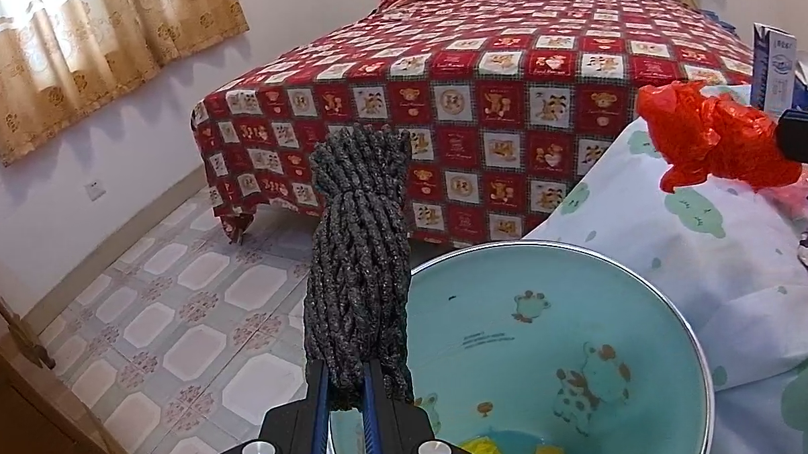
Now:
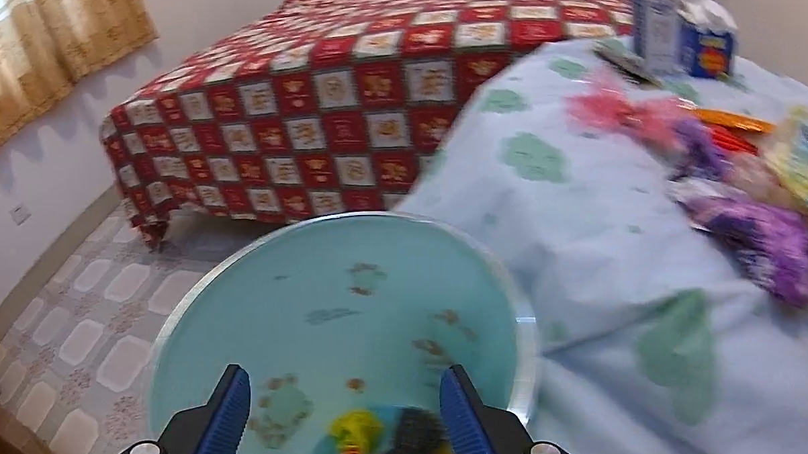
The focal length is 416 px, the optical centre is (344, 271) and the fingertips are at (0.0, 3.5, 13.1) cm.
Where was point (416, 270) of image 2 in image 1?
[583, 304]
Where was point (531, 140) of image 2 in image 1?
[690, 190]
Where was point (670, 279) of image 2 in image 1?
out of view
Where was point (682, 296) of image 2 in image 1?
out of view
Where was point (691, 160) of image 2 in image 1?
out of view
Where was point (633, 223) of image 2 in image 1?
[781, 284]
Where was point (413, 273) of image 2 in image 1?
[579, 306]
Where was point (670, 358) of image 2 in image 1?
[807, 407]
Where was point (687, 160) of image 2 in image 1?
out of view
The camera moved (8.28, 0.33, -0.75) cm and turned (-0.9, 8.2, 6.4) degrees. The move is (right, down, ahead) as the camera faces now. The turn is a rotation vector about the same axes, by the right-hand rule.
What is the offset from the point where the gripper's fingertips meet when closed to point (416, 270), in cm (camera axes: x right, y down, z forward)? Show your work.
In image 1: (583, 304)
Lens distortion: too large to triangulate
Depth by eye ~ 29.2 cm
Right of the camera = (x - centre x) * depth / focal length = (416 - 344) * 29.2 / 416 = 5.1 cm
Down from the camera = (y - centre y) * depth / focal length = (270 - 271) * 29.2 / 416 = -0.1 cm
Offset = (right, down, depth) - fingertips = (5.1, -0.1, 29.2) - (0.0, 3.5, 13.1) = (5.1, -3.6, 16.1) cm
If I closed now, would that point be between the fingertips? no
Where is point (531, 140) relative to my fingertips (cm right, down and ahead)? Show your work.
In image 1: (690, 190)
Lens distortion: too large to triangulate
Depth by eye ~ 27.9 cm
Right of the camera ~ 14.1 cm
Down from the camera ~ -9.9 cm
Offset = (right, down, depth) - fingertips = (14.1, -9.9, 27.9) - (0.0, 3.5, 13.1) = (14.1, -13.4, 14.8) cm
If I closed now, would that point be between the fingertips? no
